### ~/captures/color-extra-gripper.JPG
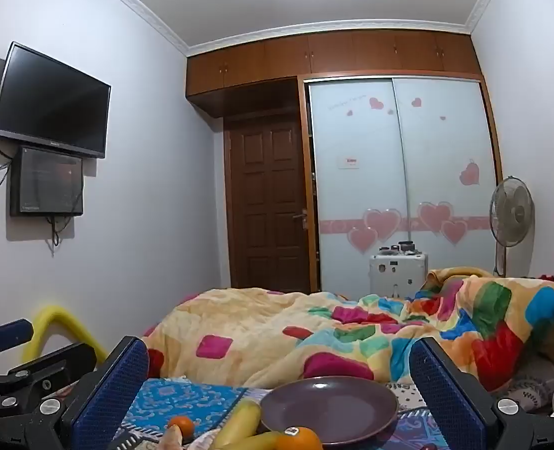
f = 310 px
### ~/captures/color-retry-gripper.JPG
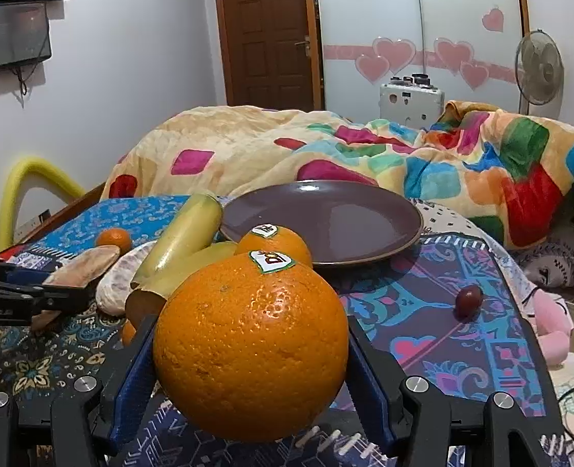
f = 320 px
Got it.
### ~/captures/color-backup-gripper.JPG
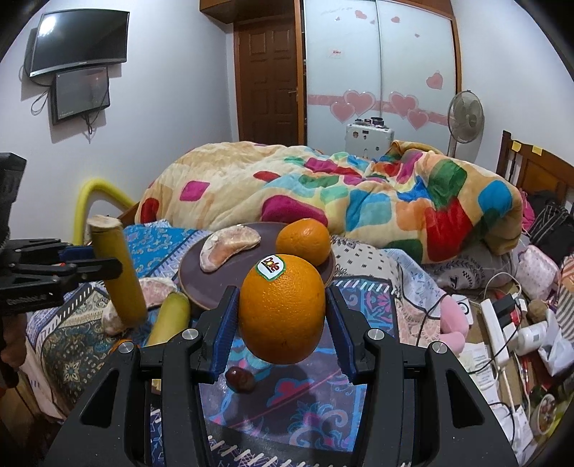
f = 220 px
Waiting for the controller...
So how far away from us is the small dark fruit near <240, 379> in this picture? Approximately 0.15 m.
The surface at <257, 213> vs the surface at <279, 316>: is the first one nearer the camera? no
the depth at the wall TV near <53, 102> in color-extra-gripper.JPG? The camera is 1.07 m from the wall TV near <53, 102> in color-extra-gripper.JPG.
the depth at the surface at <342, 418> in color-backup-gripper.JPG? 0.12 m.
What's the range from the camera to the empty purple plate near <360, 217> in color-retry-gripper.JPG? I'd estimate 0.32 m.
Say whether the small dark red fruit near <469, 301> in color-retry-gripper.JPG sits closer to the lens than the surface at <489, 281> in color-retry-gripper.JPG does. yes
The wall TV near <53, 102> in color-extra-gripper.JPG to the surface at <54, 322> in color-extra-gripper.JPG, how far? That's roughly 1.01 m.
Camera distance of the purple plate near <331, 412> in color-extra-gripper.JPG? It's 0.37 m away.
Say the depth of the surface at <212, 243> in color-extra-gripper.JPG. 2.99 m or so.
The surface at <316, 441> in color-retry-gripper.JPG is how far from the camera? Depth: 0.12 m.
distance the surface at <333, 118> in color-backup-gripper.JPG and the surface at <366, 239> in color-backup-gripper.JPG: approx 1.72 m
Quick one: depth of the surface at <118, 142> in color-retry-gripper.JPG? I'd estimate 1.58 m.
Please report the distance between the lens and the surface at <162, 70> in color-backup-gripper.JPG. About 1.24 m from the camera.
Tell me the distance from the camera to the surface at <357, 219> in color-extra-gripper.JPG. The depth is 2.24 m.
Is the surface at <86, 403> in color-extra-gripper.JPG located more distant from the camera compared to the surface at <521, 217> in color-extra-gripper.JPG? no
